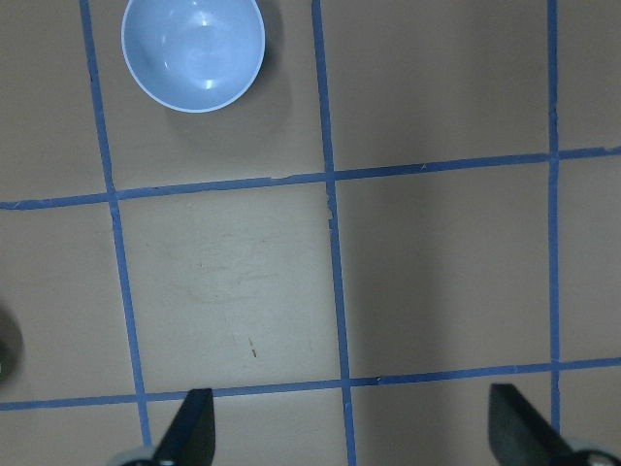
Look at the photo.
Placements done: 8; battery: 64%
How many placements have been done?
8 placements

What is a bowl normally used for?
It is used for holding food or other small items.

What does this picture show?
A light blue bowl sits on a pale surface marked with a grid of dark blue lines, with dark gripper fingers at the bottom edge.

How much distance separates the camera from pixel (65, 68)? (in centimeters) A rough figure will do.
48 cm

Please give distance of pixel (582, 135) from pixel (229, 389). (in centimeters) A rough figure will do.
48 cm

Give an estimate of the distance between the blue bowl @ (194, 50) and pixel (298, 99). (in centimeters) A rough figure will do.
12 cm

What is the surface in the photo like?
A flat, pale surface with blue grid lines

If you measured straight from pixel (72, 394) to pixel (443, 94) with a ruler, what would you get? (in centimeters) A rough figure will do.
54 cm

